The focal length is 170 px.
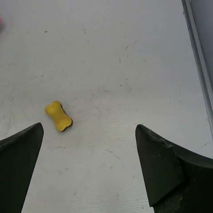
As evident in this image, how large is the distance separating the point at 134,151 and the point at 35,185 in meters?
0.234

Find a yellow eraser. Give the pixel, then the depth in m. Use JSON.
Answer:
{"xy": [58, 116], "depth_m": 0.395}

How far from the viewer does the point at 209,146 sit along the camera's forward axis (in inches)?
15.39

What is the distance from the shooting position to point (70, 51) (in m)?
0.463

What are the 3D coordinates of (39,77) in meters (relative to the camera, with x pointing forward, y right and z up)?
(0.445, -0.176, 0.076)

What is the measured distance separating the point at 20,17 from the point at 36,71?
0.192m

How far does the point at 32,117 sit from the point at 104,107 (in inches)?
7.01

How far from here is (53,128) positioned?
40.8 cm

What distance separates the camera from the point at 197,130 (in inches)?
15.75

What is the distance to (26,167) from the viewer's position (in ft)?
0.378

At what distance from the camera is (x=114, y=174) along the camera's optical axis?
1.239ft

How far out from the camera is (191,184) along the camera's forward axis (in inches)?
2.61

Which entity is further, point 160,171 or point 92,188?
point 92,188

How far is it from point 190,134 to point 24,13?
55.9 centimetres

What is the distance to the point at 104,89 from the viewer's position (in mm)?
432

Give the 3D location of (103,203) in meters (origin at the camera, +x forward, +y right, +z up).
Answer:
(0.362, -0.007, -0.206)

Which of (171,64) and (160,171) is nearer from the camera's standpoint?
(160,171)
